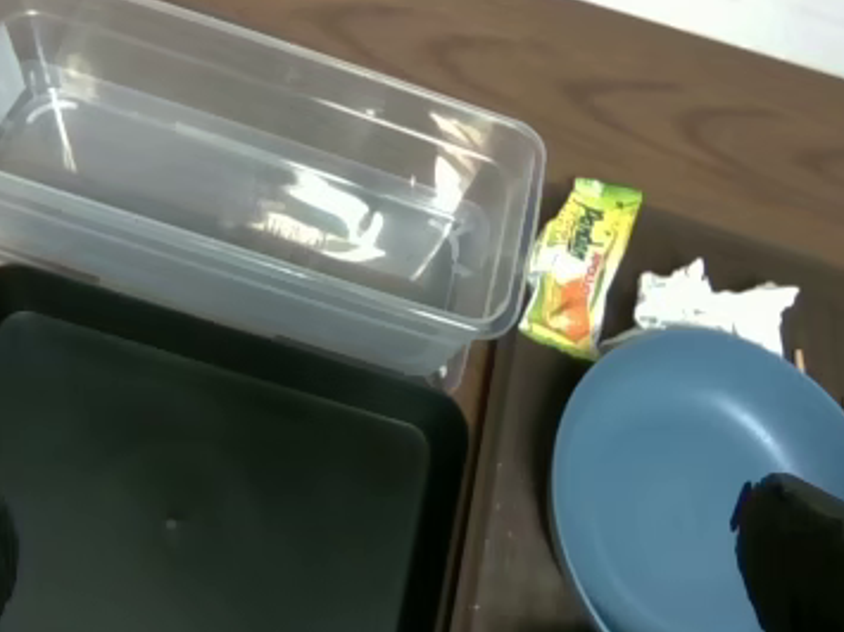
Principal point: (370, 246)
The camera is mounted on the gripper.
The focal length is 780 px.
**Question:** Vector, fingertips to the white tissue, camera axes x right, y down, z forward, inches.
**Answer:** [7.6, 0.1, 15.3]

